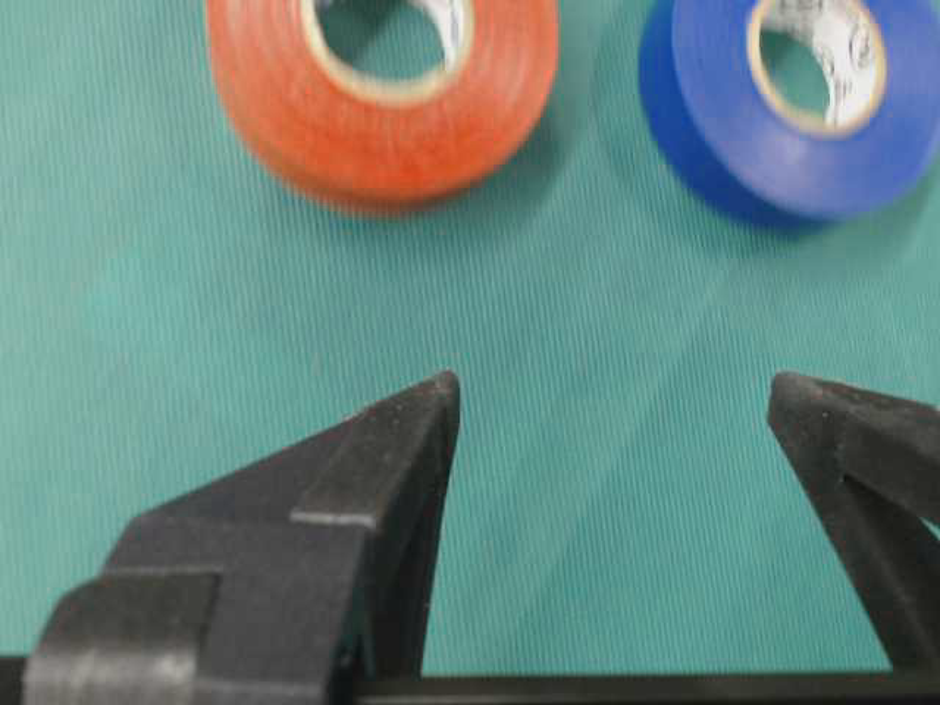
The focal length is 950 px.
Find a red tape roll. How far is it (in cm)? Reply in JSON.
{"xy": [382, 88], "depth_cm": 19.9}
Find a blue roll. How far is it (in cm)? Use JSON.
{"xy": [801, 97], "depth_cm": 24.2}
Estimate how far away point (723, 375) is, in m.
0.23
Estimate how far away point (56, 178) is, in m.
0.20
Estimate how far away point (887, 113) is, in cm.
22.6
